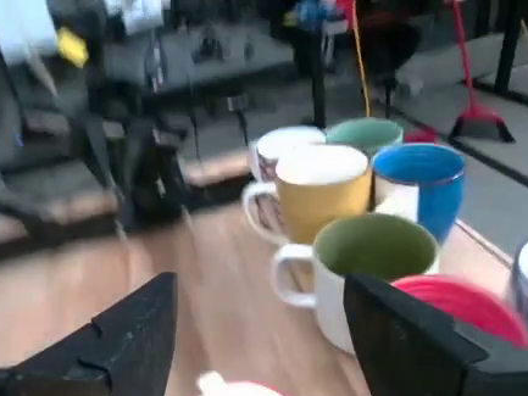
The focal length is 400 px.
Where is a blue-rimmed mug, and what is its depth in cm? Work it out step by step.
Pixel: (418, 168)
Endpoints: (373, 160), (460, 203)
Span in pixels = √((460 - 373)² + (203 - 160)²) = 97 px
Actual span ≈ 8.8 cm
Distance from the camera = focal length · actual span / span in pixels = 400 · 8.8 / 97 = 36.3 cm
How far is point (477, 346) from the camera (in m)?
0.065
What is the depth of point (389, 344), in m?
0.081
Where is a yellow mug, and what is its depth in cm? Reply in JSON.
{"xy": [321, 184], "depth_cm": 35.5}
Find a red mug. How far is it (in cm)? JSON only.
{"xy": [465, 300], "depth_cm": 25.1}
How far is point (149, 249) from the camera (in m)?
0.607
